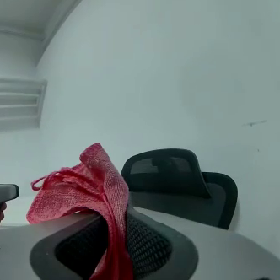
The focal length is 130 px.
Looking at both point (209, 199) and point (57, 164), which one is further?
point (57, 164)

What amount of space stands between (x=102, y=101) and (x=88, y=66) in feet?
1.051

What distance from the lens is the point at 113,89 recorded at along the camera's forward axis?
2.350 ft

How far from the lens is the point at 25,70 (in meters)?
1.279

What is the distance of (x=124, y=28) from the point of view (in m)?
0.618

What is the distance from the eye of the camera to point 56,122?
1133 millimetres

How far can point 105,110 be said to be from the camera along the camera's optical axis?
765 mm

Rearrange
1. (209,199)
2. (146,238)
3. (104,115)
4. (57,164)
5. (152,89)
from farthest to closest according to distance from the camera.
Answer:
(57,164) → (104,115) → (152,89) → (209,199) → (146,238)

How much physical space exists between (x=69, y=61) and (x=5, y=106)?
3.856ft

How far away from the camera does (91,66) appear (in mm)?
786

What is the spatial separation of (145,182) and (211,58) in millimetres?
581

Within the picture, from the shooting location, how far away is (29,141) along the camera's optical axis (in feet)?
4.420

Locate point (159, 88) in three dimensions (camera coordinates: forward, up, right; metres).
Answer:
(0.582, 0.238, 0.096)

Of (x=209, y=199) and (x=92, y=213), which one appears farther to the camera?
(x=209, y=199)

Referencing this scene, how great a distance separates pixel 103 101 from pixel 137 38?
420mm

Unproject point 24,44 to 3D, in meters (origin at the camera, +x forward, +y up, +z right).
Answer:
(1.246, 1.579, -1.760)

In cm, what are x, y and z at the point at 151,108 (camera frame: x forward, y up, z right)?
(61.4, 15.3, 5.7)

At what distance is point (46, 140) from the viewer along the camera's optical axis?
52.27 inches

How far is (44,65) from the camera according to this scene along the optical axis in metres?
1.214

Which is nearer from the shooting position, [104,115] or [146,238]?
[146,238]

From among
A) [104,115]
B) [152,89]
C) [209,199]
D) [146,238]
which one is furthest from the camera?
[104,115]

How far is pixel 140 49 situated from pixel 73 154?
94.0cm

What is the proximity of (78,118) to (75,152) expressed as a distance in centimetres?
29.4
